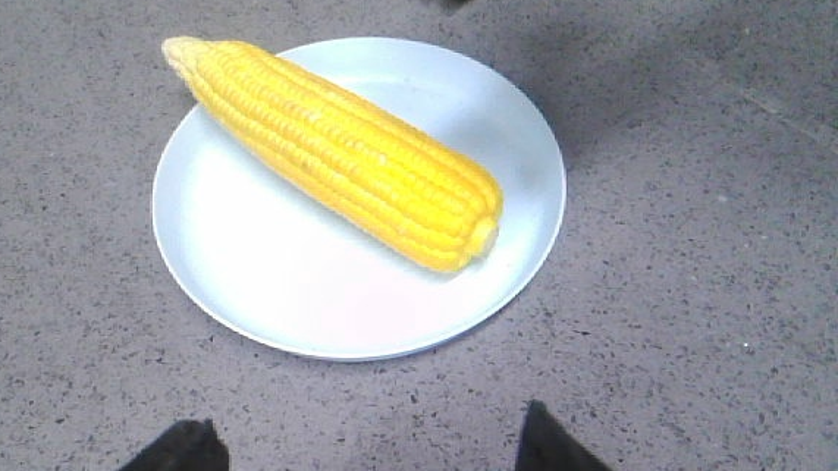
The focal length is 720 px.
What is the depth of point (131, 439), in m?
0.285
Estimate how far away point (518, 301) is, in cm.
30.7
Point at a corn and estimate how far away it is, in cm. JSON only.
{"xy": [416, 194], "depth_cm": 27.9}
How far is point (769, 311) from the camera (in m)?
0.298
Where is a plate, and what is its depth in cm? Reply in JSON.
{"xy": [291, 276], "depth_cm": 31.6}
